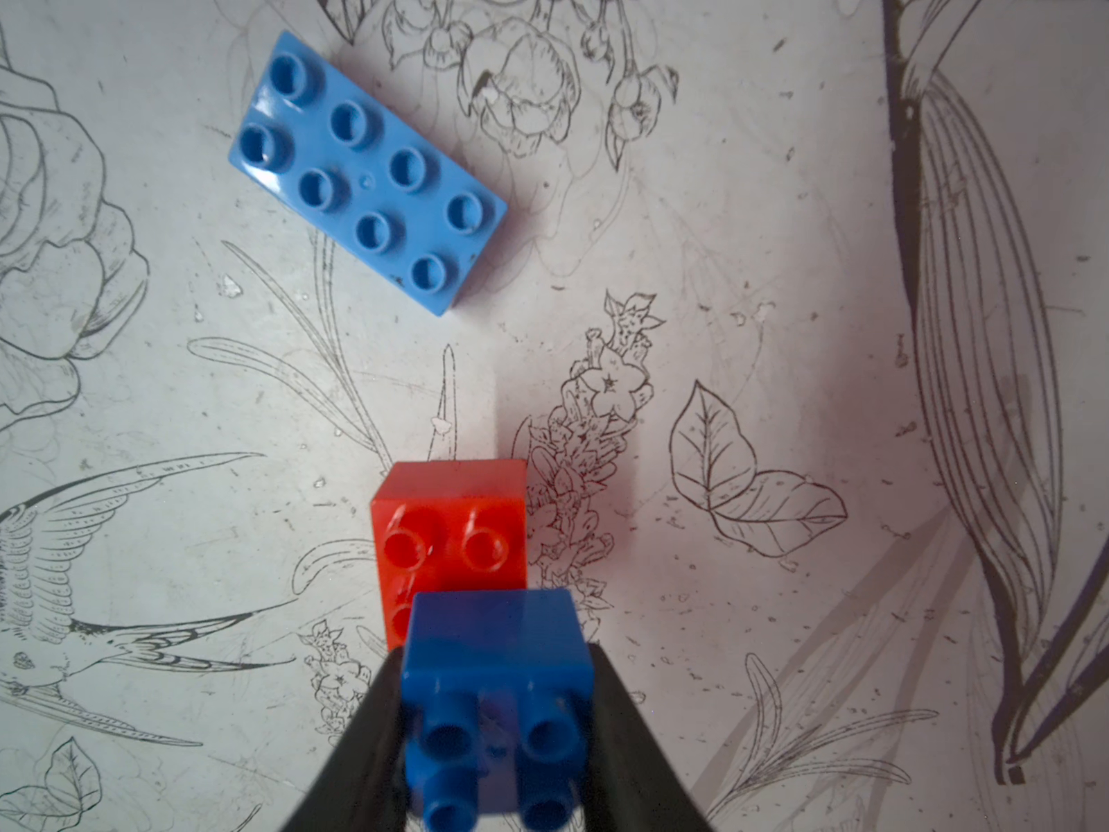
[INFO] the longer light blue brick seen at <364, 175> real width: 3.2 cm
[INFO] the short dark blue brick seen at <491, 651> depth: 8.0 cm
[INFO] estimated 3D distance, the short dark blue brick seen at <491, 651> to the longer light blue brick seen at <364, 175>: 10.3 cm
